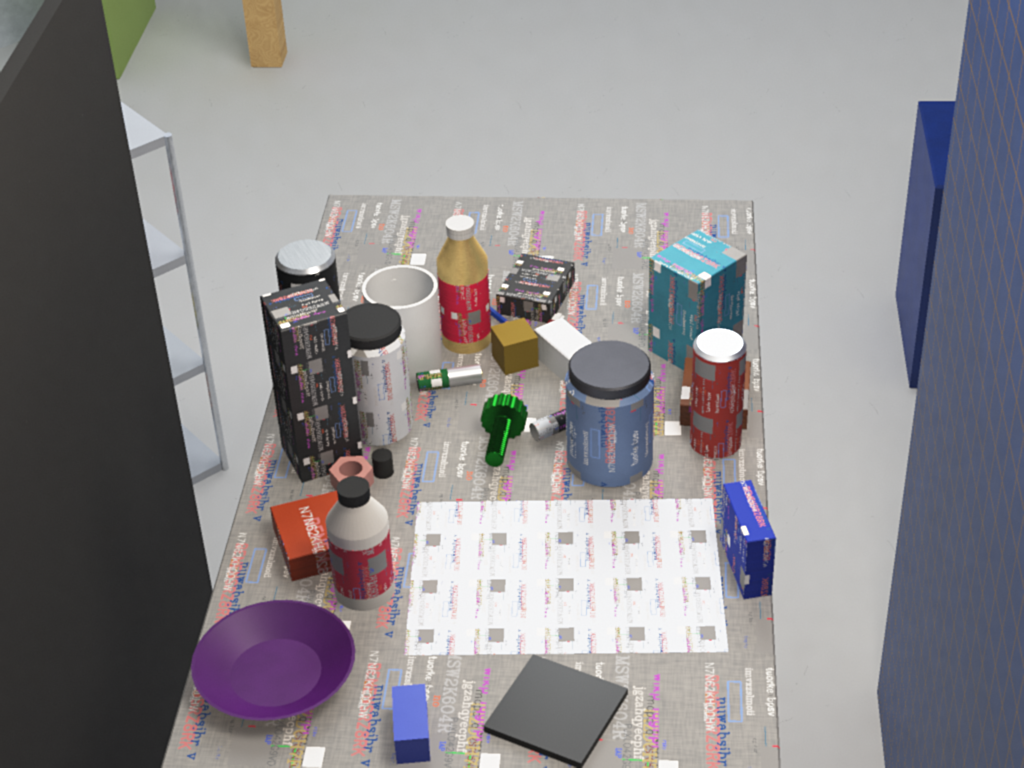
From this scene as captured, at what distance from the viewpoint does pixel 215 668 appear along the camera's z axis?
1.653 m

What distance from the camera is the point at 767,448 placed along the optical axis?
3270 mm

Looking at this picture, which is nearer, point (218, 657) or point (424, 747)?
point (424, 747)

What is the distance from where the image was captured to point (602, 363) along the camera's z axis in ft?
5.898

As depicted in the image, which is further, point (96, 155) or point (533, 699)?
point (96, 155)

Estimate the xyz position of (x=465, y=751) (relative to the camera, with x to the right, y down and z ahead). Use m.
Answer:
(-0.040, 0.320, 1.581)

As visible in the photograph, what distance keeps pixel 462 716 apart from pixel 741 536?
1.013 ft

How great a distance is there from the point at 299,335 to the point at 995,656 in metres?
0.769

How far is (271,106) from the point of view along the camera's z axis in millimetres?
4315

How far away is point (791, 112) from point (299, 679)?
284.3 cm

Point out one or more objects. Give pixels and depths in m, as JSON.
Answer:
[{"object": "jar", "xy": [609, 413], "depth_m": 1.779}]

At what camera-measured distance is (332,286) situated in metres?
1.988

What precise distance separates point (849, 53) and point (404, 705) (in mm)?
3177

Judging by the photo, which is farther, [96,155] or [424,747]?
[96,155]

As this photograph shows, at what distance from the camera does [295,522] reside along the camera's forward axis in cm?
177.6

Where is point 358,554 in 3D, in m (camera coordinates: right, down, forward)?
(-0.142, 0.157, 1.675)

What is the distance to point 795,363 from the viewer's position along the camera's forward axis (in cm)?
346.4

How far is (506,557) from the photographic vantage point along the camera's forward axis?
1.771m
